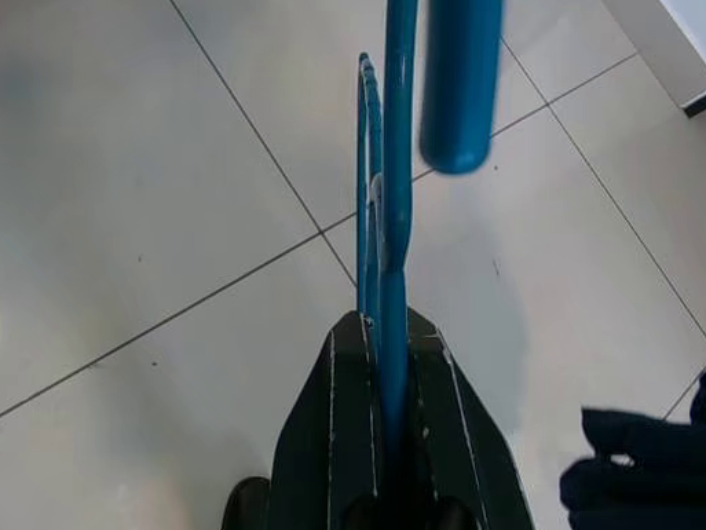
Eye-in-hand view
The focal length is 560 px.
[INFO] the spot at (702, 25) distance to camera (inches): 46.7
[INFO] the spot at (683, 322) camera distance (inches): 43.5
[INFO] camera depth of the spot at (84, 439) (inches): 26.4
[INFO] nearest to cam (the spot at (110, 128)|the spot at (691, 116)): spot at (110, 128)
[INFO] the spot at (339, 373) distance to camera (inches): 3.2
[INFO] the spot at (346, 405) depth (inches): 3.0
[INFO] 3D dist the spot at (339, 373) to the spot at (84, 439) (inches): 27.5
